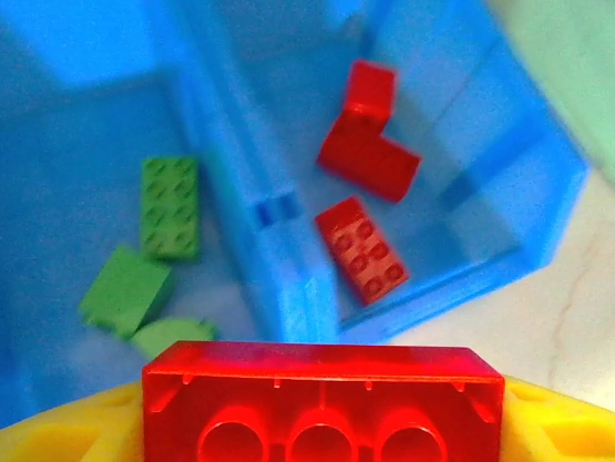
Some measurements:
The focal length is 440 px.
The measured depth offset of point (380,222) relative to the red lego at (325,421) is 9.0 inches.
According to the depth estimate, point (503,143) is 9.5 inches from the camera.
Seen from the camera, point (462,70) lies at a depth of 9.9 inches.
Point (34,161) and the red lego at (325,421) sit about 10.9 inches from each other.
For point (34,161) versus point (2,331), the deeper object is point (34,161).
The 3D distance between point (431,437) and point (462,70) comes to 9.1 inches.
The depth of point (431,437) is 2.9 inches.
